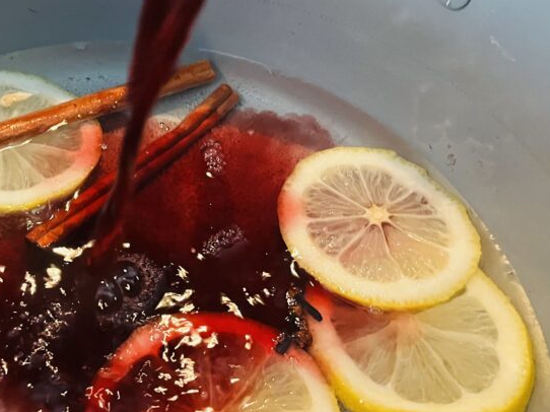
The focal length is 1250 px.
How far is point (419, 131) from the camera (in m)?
0.371
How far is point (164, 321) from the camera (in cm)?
32.9
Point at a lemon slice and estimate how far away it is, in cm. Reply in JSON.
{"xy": [428, 362], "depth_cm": 32.1}
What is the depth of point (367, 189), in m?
0.350
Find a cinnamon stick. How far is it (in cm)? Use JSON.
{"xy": [66, 113], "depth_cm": 36.3}
